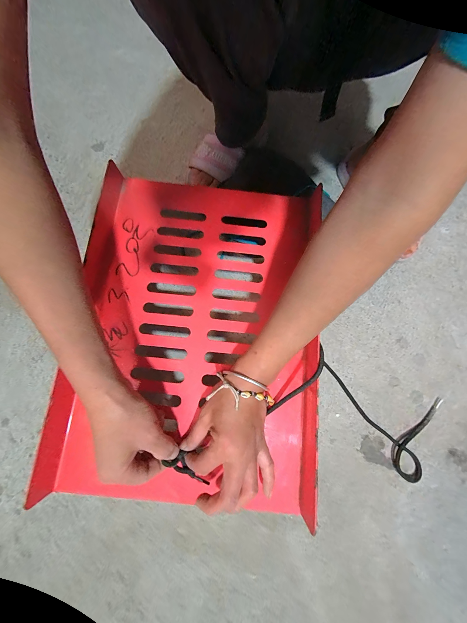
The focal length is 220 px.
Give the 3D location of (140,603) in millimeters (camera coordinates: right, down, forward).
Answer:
(-130, 408, 309)

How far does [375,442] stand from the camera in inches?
14.23

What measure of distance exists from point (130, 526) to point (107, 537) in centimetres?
3.4

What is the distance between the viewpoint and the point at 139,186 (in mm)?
358

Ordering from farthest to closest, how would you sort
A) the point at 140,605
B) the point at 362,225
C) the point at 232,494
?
the point at 140,605
the point at 232,494
the point at 362,225

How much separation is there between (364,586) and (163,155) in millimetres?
815

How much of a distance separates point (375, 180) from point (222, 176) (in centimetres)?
31.9

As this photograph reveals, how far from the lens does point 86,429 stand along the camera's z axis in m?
0.27

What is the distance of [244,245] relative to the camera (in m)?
0.34

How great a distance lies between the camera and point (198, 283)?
324mm

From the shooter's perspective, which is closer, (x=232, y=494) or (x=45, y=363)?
(x=232, y=494)

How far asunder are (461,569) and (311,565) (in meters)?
0.22

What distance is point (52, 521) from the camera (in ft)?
1.05

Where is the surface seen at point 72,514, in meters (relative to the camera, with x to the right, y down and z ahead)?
(-0.234, 0.295, 0.322)

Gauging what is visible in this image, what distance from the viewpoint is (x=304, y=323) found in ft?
0.69

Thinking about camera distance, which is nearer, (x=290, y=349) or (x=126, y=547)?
(x=290, y=349)

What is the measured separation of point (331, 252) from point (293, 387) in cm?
18.7

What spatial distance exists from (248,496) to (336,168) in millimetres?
579

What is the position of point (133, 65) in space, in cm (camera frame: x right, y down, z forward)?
(-26.2, -64.2, 57.9)

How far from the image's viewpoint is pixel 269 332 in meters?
0.23

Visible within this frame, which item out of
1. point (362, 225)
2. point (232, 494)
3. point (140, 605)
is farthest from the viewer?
point (140, 605)

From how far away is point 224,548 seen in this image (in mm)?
319

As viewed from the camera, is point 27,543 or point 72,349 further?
point 27,543
